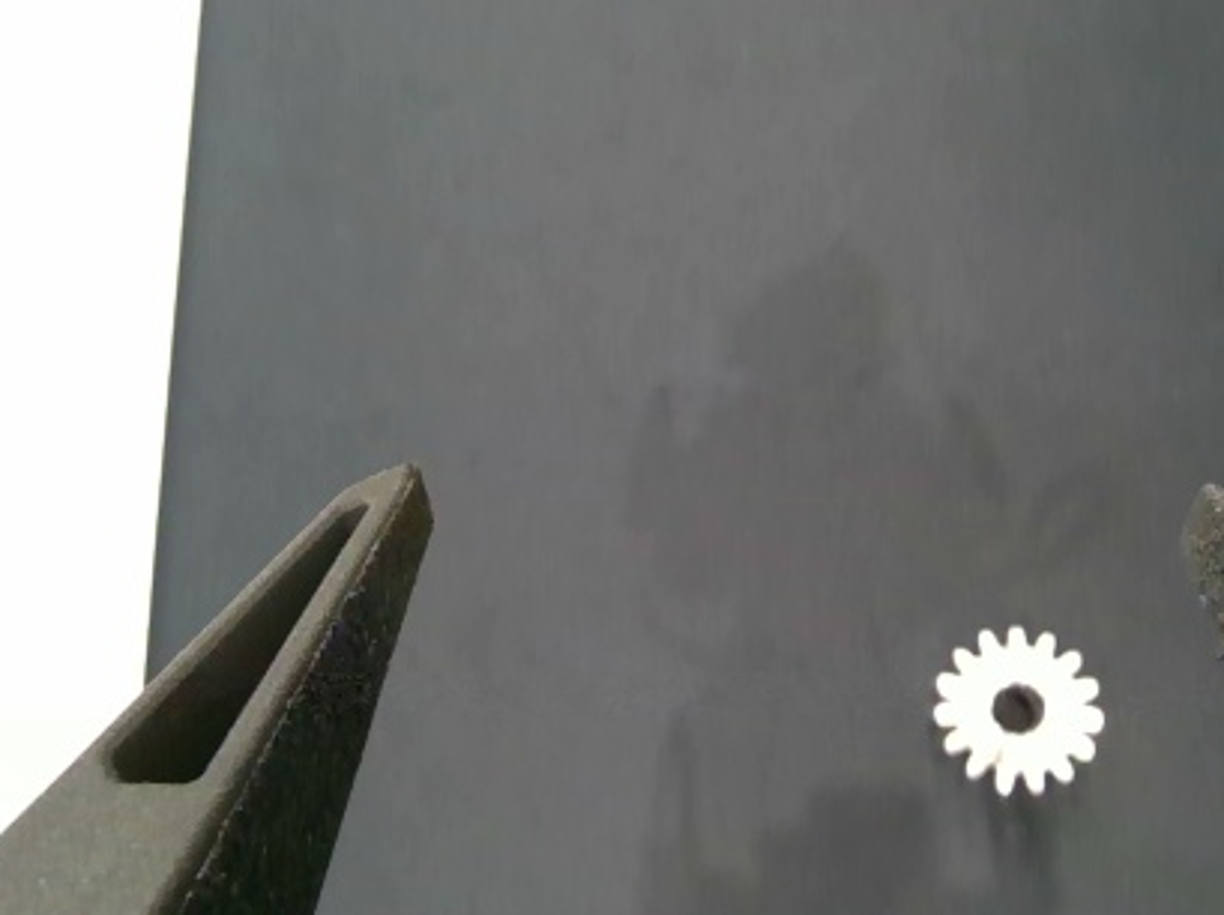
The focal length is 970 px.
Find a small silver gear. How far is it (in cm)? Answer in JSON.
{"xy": [1016, 713], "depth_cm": 31.6}
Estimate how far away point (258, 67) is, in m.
0.43
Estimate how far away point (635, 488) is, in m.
0.36
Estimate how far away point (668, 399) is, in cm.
37.2
